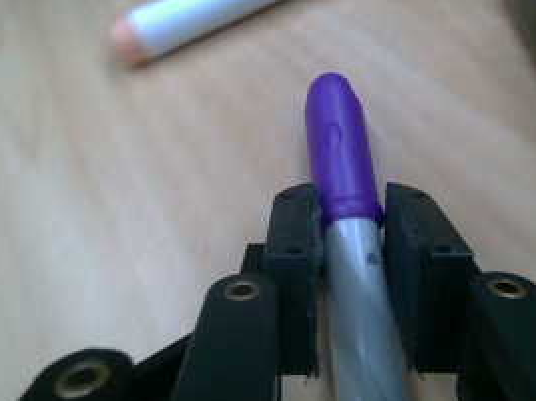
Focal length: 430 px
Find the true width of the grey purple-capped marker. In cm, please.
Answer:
The grey purple-capped marker is approximately 1.3 centimetres in width.
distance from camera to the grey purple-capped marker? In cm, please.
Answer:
Judging by eye, the grey purple-capped marker is 9.5 centimetres from the camera.
